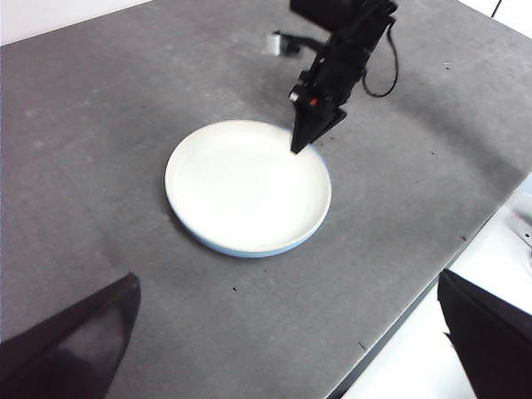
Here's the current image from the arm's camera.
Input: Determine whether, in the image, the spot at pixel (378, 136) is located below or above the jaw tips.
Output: Above
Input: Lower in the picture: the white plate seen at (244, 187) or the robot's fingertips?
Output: The robot's fingertips
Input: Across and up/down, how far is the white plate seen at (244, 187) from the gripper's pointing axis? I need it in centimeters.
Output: Left: 6 cm, then down: 12 cm
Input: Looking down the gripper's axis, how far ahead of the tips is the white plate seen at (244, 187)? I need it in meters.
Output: About 0.40 m
